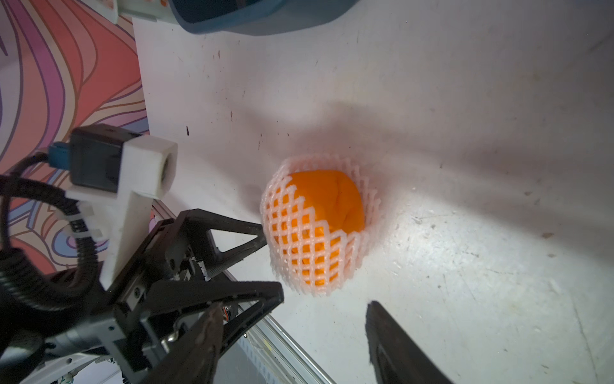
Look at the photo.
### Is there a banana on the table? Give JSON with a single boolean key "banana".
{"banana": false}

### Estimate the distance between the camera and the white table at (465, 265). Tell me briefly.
Depth: 13.0 centimetres.

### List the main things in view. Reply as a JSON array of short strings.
["orange object in a white foam net", "white tabletop", "black robot gripper", "black ribbed cable", "blue-grey container", "colourful swirl-patterned surface"]

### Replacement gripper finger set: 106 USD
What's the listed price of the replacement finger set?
The replacement finger set is listed at 106 USD.

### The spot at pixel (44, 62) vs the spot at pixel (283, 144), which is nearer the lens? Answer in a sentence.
The spot at pixel (283, 144) is in front.

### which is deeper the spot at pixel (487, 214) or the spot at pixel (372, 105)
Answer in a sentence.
I'd go with the spot at pixel (372, 105).

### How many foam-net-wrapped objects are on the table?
There is one foam-net-wrapped object on the table.

